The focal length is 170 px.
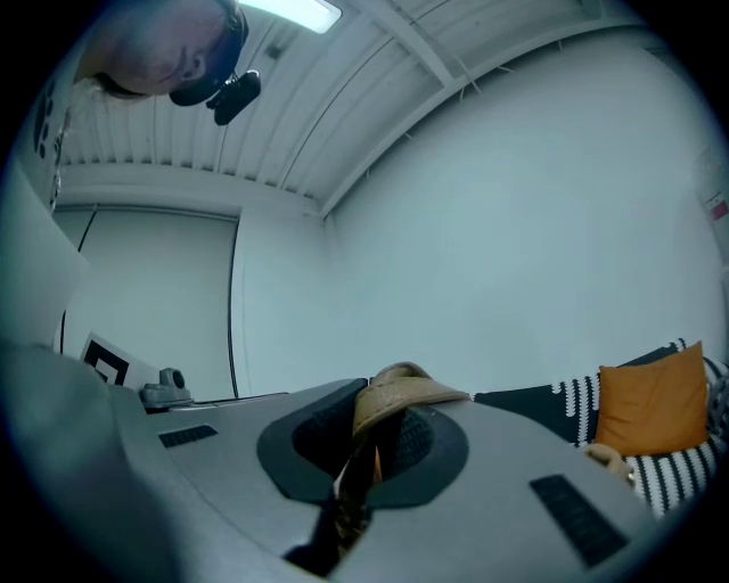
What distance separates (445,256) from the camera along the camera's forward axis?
1.107 meters

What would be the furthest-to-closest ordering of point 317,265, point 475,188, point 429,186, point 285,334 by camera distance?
point 317,265 → point 285,334 → point 429,186 → point 475,188

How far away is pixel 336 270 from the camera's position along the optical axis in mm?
1983

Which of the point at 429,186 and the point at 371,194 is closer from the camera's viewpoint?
the point at 429,186

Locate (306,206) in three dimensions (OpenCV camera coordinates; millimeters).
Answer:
(-769, -1113, 2006)

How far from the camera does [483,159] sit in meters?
0.871

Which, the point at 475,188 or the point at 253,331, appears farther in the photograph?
the point at 253,331

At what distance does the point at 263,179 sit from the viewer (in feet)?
5.239

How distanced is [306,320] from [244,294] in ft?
2.083

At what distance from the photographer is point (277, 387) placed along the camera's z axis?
1.275 metres

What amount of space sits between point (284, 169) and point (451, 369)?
2442 millimetres

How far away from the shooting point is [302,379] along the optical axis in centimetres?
142.9

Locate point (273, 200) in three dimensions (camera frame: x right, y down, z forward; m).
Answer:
(-1.079, -1.073, 1.717)

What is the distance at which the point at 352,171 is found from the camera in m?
1.610

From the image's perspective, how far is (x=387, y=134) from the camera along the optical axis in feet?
4.077

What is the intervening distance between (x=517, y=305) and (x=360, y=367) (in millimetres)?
1394

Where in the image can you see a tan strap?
(409,393)

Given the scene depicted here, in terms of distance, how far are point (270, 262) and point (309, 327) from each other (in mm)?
759
